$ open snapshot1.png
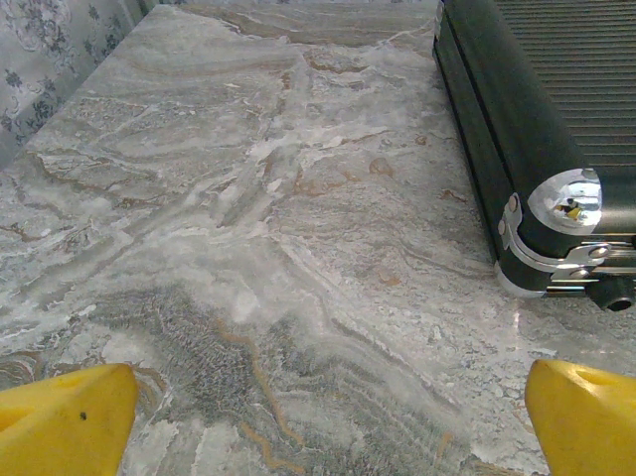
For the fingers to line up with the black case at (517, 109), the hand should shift seven centimetres right.
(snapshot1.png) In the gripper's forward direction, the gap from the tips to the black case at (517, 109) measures nine centimetres.
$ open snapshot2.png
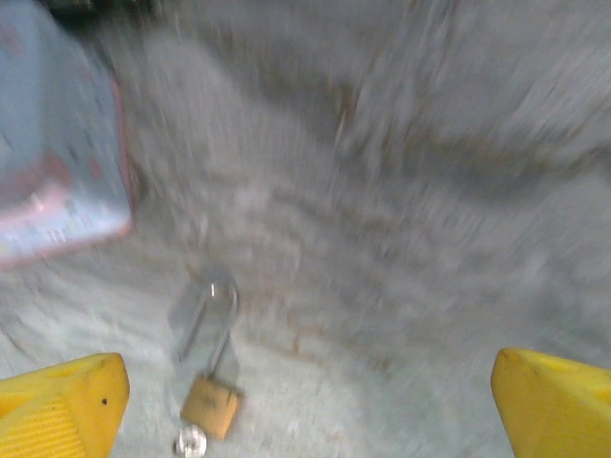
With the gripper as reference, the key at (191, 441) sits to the left.
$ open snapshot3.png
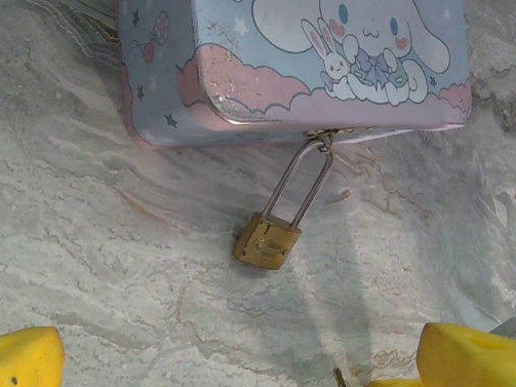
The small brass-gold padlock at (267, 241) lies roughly twelve centimetres from the fingertips.
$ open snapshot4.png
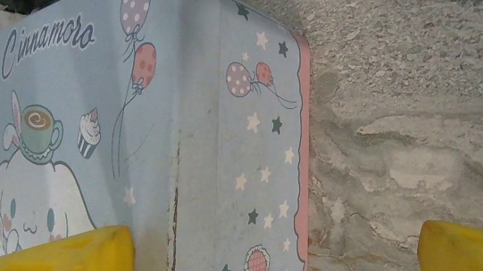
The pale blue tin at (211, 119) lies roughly four centimetres from the fingertips.
